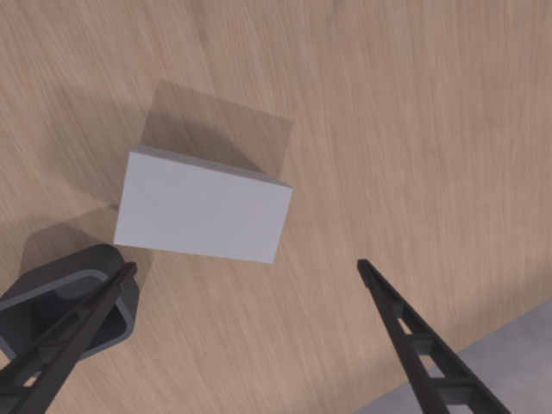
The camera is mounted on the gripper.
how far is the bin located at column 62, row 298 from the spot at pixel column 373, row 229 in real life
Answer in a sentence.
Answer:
The distance separating the spot at pixel column 373, row 229 and the bin located at column 62, row 298 is roughly 346 mm.
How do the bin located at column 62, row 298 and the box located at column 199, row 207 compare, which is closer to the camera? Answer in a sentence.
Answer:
Of the box located at column 199, row 207 and the bin located at column 62, row 298, the one nearer the lens is the box.
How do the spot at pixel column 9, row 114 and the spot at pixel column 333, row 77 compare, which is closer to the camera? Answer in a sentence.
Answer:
Comparing the spot at pixel column 9, row 114 and the spot at pixel column 333, row 77, the smaller distance from the camera belongs to the spot at pixel column 9, row 114.
